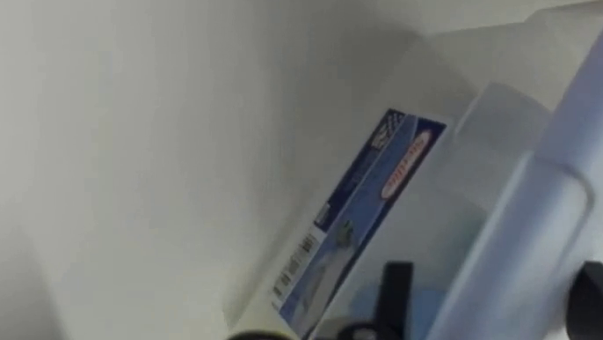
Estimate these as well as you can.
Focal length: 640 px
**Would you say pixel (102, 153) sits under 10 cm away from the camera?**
no

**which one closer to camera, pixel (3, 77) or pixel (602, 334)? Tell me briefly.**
Pixel (602, 334), by the look of it.

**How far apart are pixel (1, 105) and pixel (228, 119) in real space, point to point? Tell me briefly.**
Close to 7.0 cm.

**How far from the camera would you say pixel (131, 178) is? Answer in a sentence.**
I'd say 22.9 cm.

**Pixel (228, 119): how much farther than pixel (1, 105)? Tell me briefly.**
3.1 cm.

